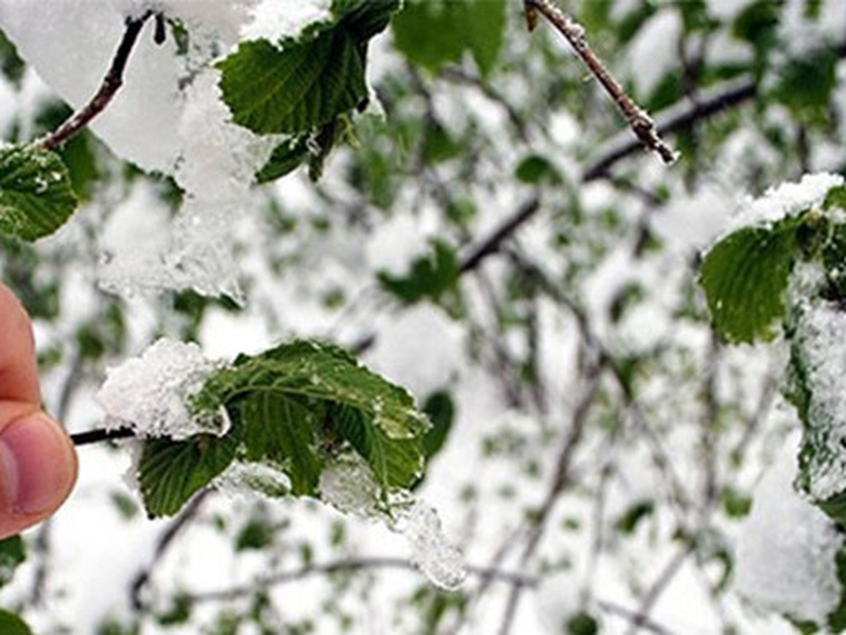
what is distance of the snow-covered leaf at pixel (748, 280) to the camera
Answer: 36.6 cm
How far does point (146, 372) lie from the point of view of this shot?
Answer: 31.7 cm
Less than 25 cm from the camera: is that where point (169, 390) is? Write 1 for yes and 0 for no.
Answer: 0
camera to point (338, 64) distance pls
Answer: 32.1 cm
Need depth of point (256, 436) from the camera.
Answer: 31.6 cm
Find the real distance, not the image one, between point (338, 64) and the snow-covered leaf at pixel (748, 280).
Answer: 9.5 cm
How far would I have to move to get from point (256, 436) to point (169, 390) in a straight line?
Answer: 1.6 cm
